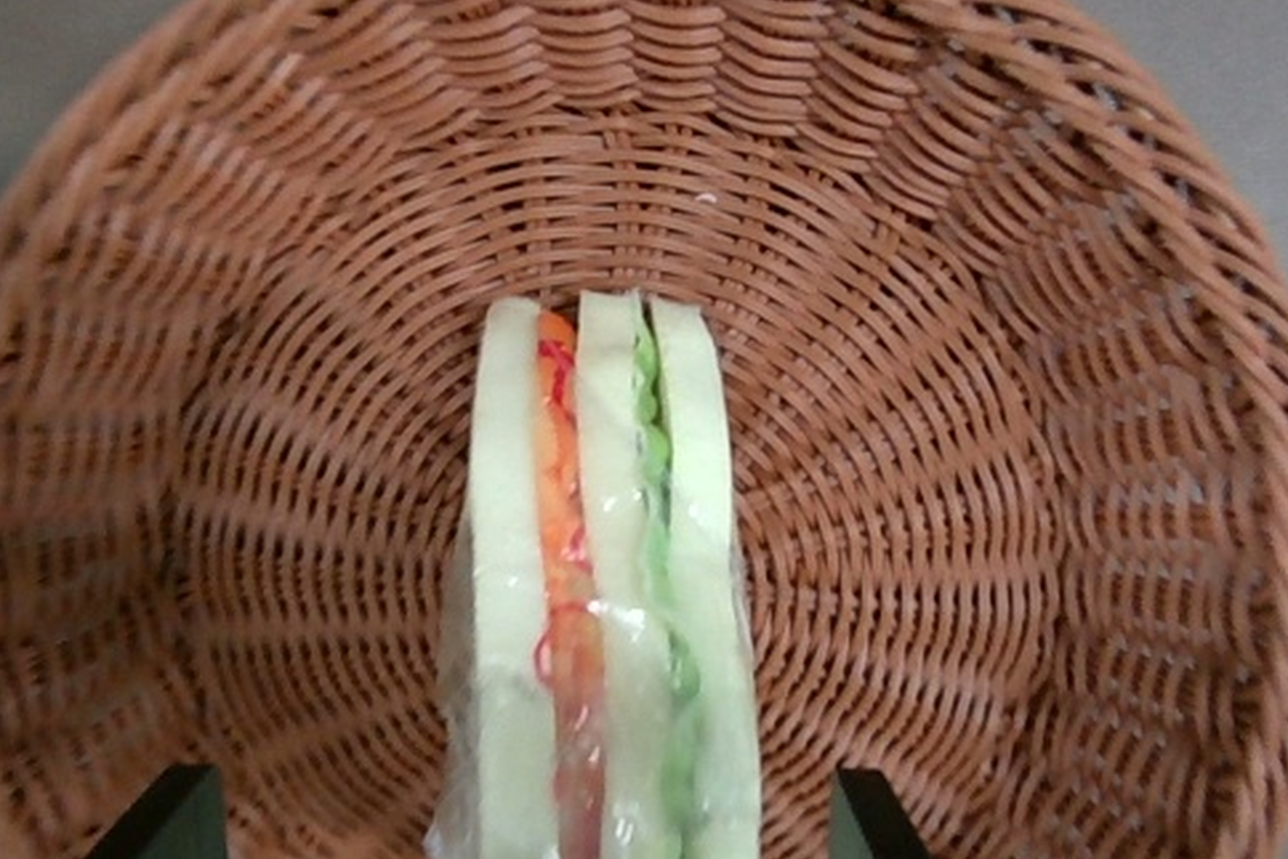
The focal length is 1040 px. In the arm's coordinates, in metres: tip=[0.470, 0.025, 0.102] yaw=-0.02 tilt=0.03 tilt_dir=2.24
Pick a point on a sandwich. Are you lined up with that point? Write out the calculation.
Sandwich: at (608, 679)
Spot straight below the gripper: (536, 777)
Offset right in the image ≈ 0.012 m
Offset up in the image ≈ 0.012 m
Image right, in the arm's axes = (cos(yaw), sin(yaw)) = (cos(-0.02), sin(-0.02)) = (1.000, -0.020)
Image up, in the arm's axes = (-sin(yaw), cos(yaw)) = (0.020, 1.000)
Move = offset right × image right + offset up × image up = 0.012 × (1.000, -0.020) + 0.012 × (0.020, 1.000) = (0.012, 0.012) m
Target = tip + move = (0.470, 0.025) + (0.012, 0.012) = (0.482, 0.037) m
Distance to move = √(0.012² + 0.012²) = 0.017 m
Lined up (within 0.02 m)? 0.017 < 0.02, so yes
